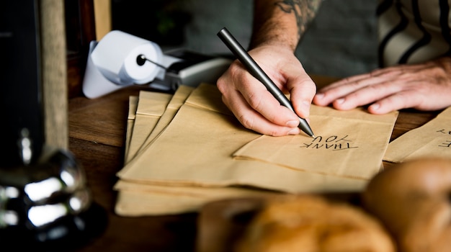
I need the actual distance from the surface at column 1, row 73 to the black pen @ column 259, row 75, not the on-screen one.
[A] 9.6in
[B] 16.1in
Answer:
A
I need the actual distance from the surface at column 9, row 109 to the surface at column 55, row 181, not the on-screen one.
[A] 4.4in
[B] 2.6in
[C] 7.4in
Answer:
B
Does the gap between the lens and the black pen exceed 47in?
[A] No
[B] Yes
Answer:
A
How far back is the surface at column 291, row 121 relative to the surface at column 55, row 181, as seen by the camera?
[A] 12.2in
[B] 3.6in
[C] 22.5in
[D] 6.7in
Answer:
D
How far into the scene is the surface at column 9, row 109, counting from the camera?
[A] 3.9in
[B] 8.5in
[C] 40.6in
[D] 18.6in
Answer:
D
